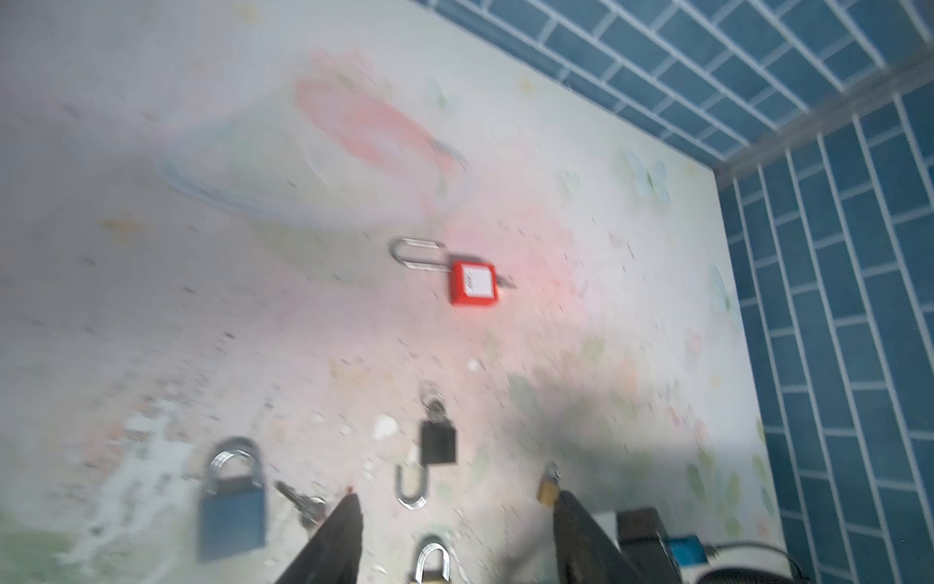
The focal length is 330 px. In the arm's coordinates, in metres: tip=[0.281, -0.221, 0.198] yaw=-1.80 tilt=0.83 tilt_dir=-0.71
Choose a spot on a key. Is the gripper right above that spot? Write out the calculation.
Key: pixel (313, 507)
Spot straight below the gripper: (340, 447)
Error right in the image ~ -0.017 m
Error up in the image ~ -0.039 m
Image right, in the arm's axes = (cos(yaw), sin(yaw)) = (cos(-1.80), sin(-1.80)) = (-0.227, -0.974)
Image up, in the arm's axes = (-sin(yaw), cos(yaw)) = (0.974, -0.227)
Move = error right * image right + error up * image up = -0.017 * (-0.227, -0.974) + (-0.039) * (0.974, -0.227) = (-0.034, 0.025) m
Goal = tip + move = (0.281, -0.221) + (-0.034, 0.025) = (0.247, -0.196) m
Distance to move = sqrt((-0.034)**2 + 0.025**2) = 0.042 m
Lined up (within 0.02 m)? 0.042 >= 0.02, so no
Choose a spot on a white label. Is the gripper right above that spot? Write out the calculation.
White label: pixel (478, 276)
Spot straight below the gripper: (340, 447)
Error right in the image ~ 0.115 m
Error up in the image ~ 0.144 m
Image right, in the arm's axes = (cos(yaw), sin(yaw)) = (cos(-1.80), sin(-1.80)) = (-0.227, -0.974)
Image up, in the arm's axes = (-sin(yaw), cos(yaw)) = (0.974, -0.227)
Move = error right * image right + error up * image up = 0.115 * (-0.227, -0.974) + 0.144 * (0.974, -0.227) = (0.114, -0.145) m
Goal = tip + move = (0.281, -0.221) + (0.114, -0.145) = (0.395, -0.366) m
Distance to move = sqrt(0.114**2 + (-0.145)**2) = 0.184 m
Lined up (within 0.02 m)? 0.184 >= 0.02, so no
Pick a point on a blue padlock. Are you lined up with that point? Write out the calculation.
Blue padlock: pixel (231, 514)
Spot straight below the gripper: (340, 447)
Error right in the image ~ -0.067 m
Error up in the image ~ -0.034 m
Image right, in the arm's axes = (cos(yaw), sin(yaw)) = (cos(-1.80), sin(-1.80)) = (-0.227, -0.974)
Image up, in the arm's axes = (-sin(yaw), cos(yaw)) = (0.974, -0.227)
Move = error right * image right + error up * image up = -0.067 * (-0.227, -0.974) + (-0.034) * (0.974, -0.227) = (-0.018, 0.073) m
Goal = tip + move = (0.281, -0.221) + (-0.018, 0.073) = (0.263, -0.148) m
Distance to move = sqrt((-0.018)**2 + 0.073**2) = 0.075 m
Lined up (within 0.02 m)? 0.075 >= 0.02, so no
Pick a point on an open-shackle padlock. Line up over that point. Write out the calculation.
Open-shackle padlock: pixel (445, 558)
Spot straight below the gripper: (340, 447)
Error right in the image ~ 0.091 m
Error up in the image ~ -0.087 m
Image right, in the arm's axes = (cos(yaw), sin(yaw)) = (cos(-1.80), sin(-1.80)) = (-0.227, -0.974)
Image up, in the arm's axes = (-sin(yaw), cos(yaw)) = (0.974, -0.227)
Move = error right * image right + error up * image up = 0.091 * (-0.227, -0.974) + (-0.087) * (0.974, -0.227) = (-0.105, -0.069) m
Goal = tip + move = (0.281, -0.221) + (-0.105, -0.069) = (0.176, -0.290) m
Distance to move = sqrt((-0.105)**2 + (-0.069)**2) = 0.126 m
Lined up already (within 0.02 m)? 0.126 >= 0.02, so no
